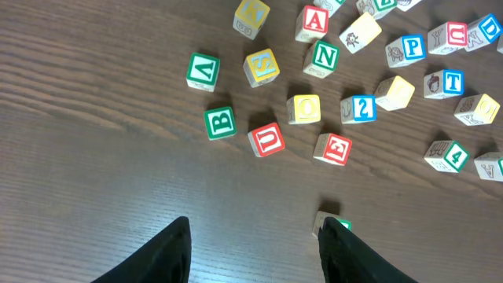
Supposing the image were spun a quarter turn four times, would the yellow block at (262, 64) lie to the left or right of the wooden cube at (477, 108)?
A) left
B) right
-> A
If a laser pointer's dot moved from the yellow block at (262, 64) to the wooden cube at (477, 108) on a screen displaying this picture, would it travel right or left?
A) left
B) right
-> B
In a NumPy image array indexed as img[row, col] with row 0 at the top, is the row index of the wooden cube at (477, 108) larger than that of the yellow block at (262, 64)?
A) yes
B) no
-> A
